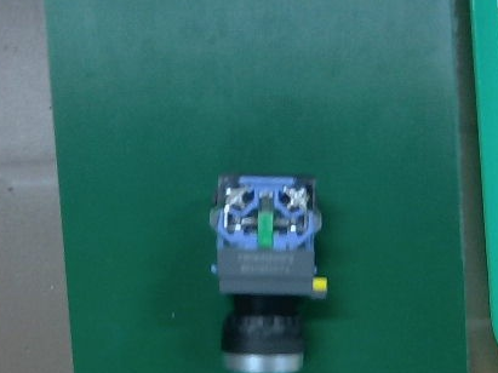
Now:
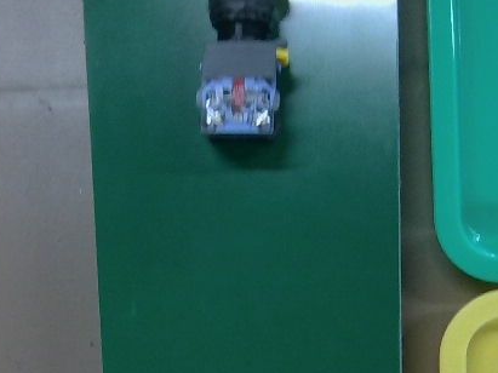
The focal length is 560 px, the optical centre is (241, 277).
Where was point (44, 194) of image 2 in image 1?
[6, 292]
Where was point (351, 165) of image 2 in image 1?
[400, 271]
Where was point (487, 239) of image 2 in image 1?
out of view
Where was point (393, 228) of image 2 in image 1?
[455, 348]
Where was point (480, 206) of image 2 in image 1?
out of view
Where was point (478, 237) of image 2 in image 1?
out of view
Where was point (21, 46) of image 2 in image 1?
out of view
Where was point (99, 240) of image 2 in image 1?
out of view
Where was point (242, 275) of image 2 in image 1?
out of view
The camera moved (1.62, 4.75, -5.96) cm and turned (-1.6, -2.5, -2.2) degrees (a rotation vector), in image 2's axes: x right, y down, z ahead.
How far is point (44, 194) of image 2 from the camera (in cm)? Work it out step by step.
In image 1: (6, 292)
Lens distortion: small
Without the rotation = (6, 292) rotated by (1.6, 2.5, 2.2) degrees = (34, 268)
Disparity in y = 268 − 194 = 74 px
Pixels from centre = 268 − 277 = -9 px
Depth = (focal length × move down − pixels from centre × move ahead) / disparity = (560 × 4.75 − (-9) × (-5.96)) / 74 = (2660 − 53.64) / 74 = 2606.36 / 74 = 35.2 cm
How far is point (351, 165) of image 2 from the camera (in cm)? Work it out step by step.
In image 1: (400, 271)
Lens distortion: small
Without the rotation = (400, 271) rotated by (1.6, 2.5, 2.2) degrees = (427, 262)
Disparity in y = 262 − 165 = 97 px
Pixels from centre = 262 − 277 = -15 px
Depth = (focal length × move down − pixels from centre × move ahead) / disparity = (560 × 4.75 − (-15) × (-5.96)) / 97 = (2660 − 89.4) / 97 = 2570.6 / 97 = 26.5 cm
